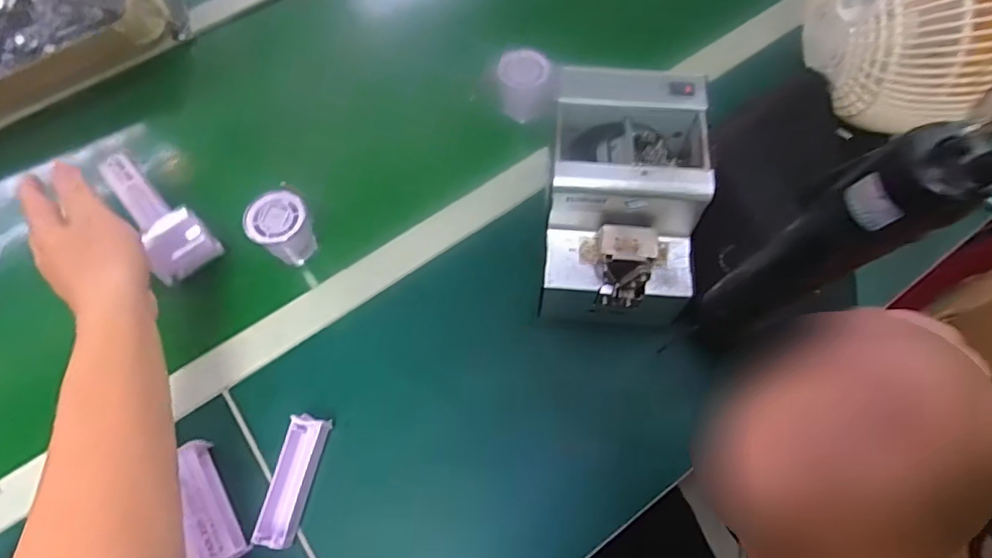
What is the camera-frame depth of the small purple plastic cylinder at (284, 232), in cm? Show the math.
Edge pixels: (251, 203), (317, 247)
Physical size across the line of sight ≈ 7.8 cm
Size in the image = √((317 − 251)² + (247 − 203)²) = 79 px
Focal length ≈ 560 px
Depth = focal length × physical size ÷ size in the image = 560 × 7.8 ÷ 79 = 55.3 cm
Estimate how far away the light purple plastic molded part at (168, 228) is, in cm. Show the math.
Edge pixels: (117, 153), (195, 272)
Physical size across the line of sight ≈ 14.0 cm
Size in the image = √((195 − 117)² + (272 − 153)²) = 142 px
Depth = focal length × physical size ÷ size in the image = 560 × 14.0 ÷ 142 = 55.2 cm
